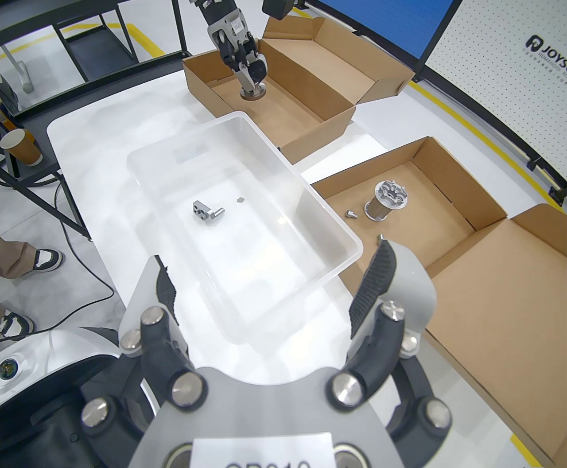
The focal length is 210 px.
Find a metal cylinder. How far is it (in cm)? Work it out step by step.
Position in the image: (390, 195)
Edges: (364, 212), (403, 187)
Size in the image = √((403 − 364)² + (212 − 187)²) = 46 px
True size ≈ 7.8 cm
Depth = focal length × true size / size in the image = 210 × 7.8 / 46 = 35.6 cm
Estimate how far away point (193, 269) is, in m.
0.33
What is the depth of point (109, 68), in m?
1.46
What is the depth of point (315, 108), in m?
0.49
